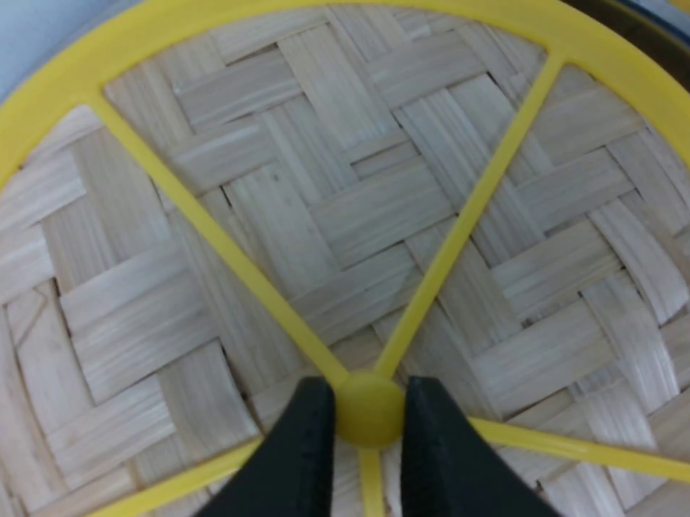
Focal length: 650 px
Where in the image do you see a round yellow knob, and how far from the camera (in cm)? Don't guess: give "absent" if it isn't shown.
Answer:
(x=370, y=408), 12.5 cm
